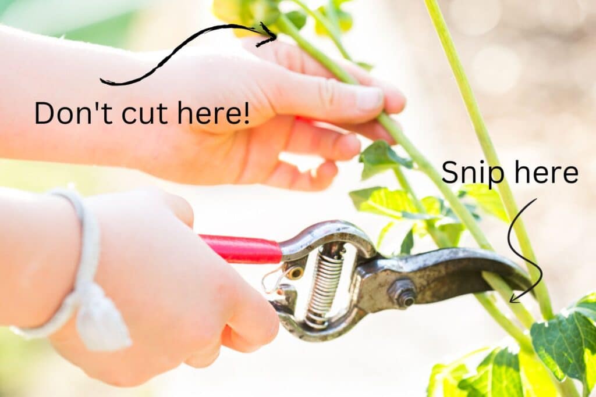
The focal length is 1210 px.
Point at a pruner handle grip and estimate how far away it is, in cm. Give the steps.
Position in the image: (244, 249)
Edge pixels: (199, 236), (281, 254)
Span in pixels = √((281 − 199)² + (254 − 236)²) = 84 px
True span ≈ 3.7 cm
Depth = focal length × true span ÷ span in pixels = 1210 × 3.7 ÷ 84 = 53.3 cm
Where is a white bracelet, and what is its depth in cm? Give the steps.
Position in the image: (86, 294)
Edge pixels: (75, 193), (91, 350)
Span in pixels = √((91 − 75)² + (350 − 193)²) = 158 px
True span ≈ 5.9 cm
Depth = focal length × true span ÷ span in pixels = 1210 × 5.9 ÷ 158 = 45.2 cm
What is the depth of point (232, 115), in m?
0.65
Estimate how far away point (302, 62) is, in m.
0.67
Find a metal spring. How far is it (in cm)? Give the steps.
Position in the image: (325, 283)
Edge pixels: (314, 328), (335, 242)
Span in pixels = √((335 − 314)² + (328 − 242)²) = 89 px
True span ≈ 4.1 cm
Depth = focal length × true span ÷ span in pixels = 1210 × 4.1 ÷ 89 = 55.7 cm
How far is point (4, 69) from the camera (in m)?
0.63
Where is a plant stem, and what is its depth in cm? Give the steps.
Position in the image: (415, 157)
Edge pixels: (283, 17), (531, 317)
Span in pixels = √((531 − 283)² + (317 − 17)²) = 389 px
True span ≈ 18.6 cm
Depth = focal length × true span ÷ span in pixels = 1210 × 18.6 ÷ 389 = 57.9 cm
